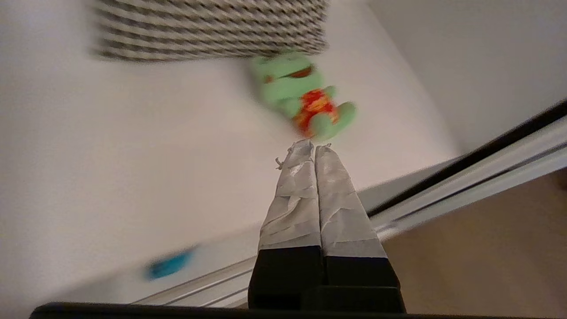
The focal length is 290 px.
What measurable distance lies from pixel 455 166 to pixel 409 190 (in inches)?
6.13

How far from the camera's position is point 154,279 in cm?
72.0

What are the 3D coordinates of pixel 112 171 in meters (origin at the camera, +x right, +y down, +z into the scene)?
(-0.232, 0.012, 0.388)

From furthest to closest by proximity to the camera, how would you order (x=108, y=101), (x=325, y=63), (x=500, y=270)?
(x=500, y=270)
(x=325, y=63)
(x=108, y=101)

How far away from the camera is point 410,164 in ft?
1.815

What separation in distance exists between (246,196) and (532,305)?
132.5cm

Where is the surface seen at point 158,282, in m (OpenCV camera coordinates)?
(-0.313, 0.300, 0.718)

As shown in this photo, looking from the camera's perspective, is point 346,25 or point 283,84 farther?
point 346,25

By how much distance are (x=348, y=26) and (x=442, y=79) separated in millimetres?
265

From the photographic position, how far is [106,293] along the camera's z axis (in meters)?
0.484

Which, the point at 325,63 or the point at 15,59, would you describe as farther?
the point at 325,63

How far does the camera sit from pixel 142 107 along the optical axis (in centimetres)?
44.9

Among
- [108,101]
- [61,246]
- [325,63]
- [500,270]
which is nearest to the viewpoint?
[61,246]

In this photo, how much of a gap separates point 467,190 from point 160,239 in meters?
0.615

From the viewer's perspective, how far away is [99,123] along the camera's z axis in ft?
1.366

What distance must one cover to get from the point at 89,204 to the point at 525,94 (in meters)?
0.705

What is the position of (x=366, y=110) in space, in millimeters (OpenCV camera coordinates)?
(170, -108, 593)

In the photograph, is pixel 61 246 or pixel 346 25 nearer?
pixel 61 246

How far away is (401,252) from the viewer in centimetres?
105.5

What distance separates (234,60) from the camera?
0.557m

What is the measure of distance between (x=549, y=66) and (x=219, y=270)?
815 mm

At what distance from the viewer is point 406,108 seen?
2.077ft

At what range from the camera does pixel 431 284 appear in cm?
102.4
